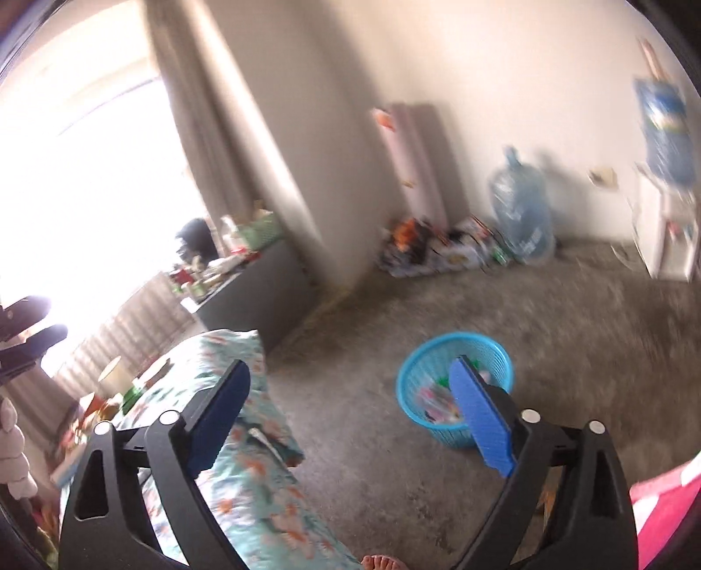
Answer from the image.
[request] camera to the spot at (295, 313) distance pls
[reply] approximately 1367 millimetres
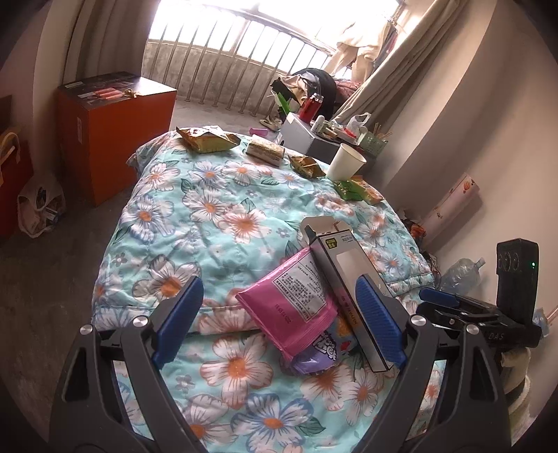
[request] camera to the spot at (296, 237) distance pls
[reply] approximately 284 millimetres
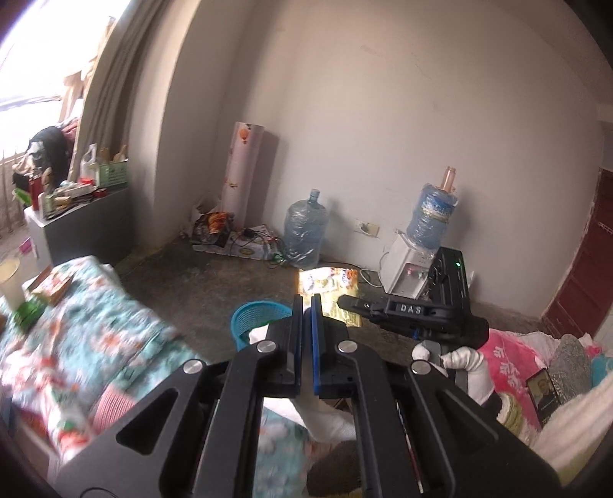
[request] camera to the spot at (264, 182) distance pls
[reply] approximately 1590 millimetres
